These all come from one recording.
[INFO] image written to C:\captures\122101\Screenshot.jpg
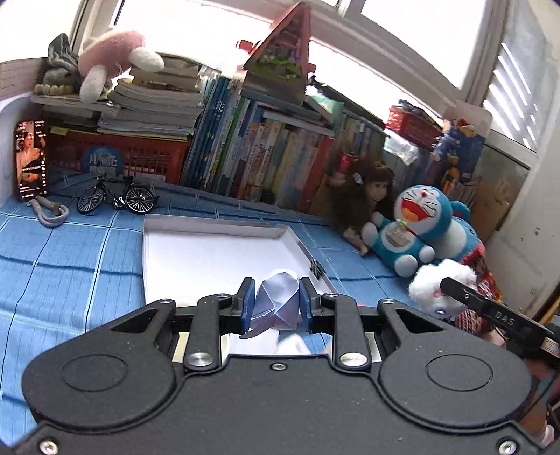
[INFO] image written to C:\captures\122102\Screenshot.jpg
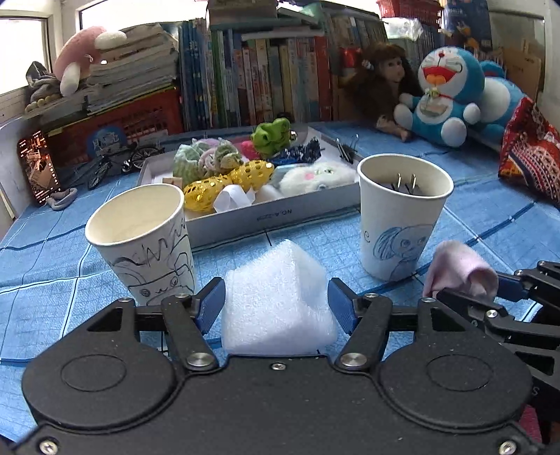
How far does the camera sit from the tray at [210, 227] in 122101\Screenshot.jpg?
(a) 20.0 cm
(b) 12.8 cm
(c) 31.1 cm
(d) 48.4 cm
d
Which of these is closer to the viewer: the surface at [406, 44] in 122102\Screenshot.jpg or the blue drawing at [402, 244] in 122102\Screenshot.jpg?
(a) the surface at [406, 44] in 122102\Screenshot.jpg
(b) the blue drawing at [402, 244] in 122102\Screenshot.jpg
b
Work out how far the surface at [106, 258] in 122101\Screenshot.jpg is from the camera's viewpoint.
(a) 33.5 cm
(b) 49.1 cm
a
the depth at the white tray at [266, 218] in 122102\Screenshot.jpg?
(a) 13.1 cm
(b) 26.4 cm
b
